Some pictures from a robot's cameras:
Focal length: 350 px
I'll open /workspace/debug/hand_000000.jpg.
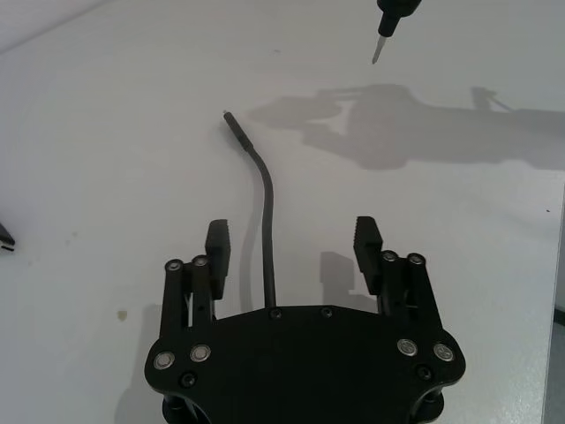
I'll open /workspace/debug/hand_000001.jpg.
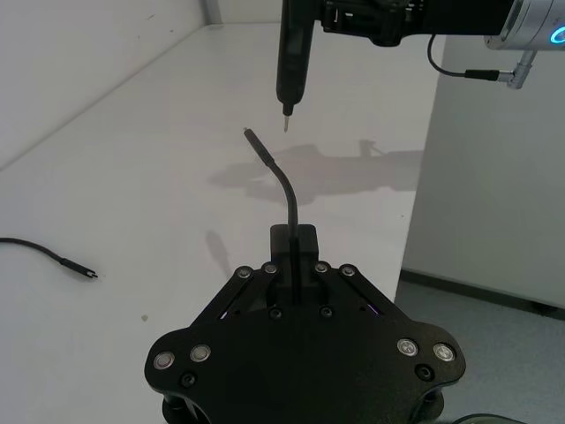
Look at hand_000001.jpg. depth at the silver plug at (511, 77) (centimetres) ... 27.3
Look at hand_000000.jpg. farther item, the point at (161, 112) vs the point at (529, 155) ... point at (161, 112)
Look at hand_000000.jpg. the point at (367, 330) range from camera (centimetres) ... 11.3
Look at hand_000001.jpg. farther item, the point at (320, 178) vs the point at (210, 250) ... point at (320, 178)
